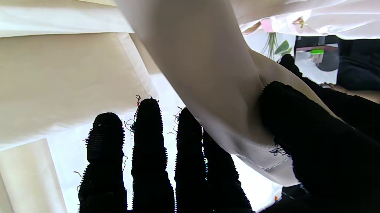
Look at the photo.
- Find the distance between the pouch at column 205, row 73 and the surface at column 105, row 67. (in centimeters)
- ~41.9 cm
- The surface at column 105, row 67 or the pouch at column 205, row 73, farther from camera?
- the surface at column 105, row 67
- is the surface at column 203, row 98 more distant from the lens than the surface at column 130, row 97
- no
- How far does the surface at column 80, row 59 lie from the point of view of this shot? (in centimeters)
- ~40.2 cm
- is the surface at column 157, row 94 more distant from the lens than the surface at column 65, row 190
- yes
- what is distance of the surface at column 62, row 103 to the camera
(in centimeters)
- ~38.2 cm
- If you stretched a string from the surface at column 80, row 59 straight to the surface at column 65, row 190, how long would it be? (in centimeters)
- ~31.5 cm
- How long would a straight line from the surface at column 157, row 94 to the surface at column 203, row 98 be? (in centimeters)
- ~44.7 cm
